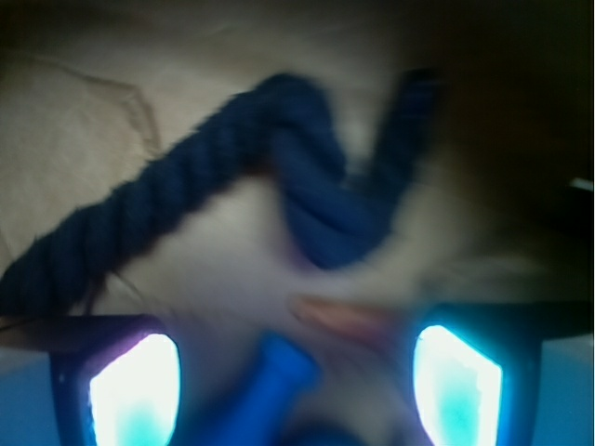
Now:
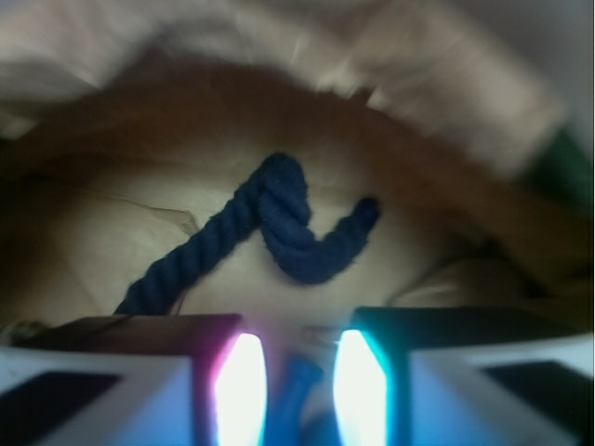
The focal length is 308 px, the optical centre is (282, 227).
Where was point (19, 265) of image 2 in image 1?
out of view
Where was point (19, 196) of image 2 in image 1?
out of view
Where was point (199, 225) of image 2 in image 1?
[158, 115]
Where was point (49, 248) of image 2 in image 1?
out of view
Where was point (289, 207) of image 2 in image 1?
moved
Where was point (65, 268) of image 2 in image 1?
out of view
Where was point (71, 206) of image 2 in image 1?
out of view
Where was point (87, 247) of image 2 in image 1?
out of view
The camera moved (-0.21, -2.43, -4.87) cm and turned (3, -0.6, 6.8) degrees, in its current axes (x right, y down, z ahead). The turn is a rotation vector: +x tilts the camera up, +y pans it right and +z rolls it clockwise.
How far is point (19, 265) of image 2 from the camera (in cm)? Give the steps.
Match in image 1: out of view, so can't triangulate
Depth ≈ 13.2 cm
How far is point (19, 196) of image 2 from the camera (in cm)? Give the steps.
Match in image 1: out of view, so can't triangulate
Depth ≈ 13.6 cm
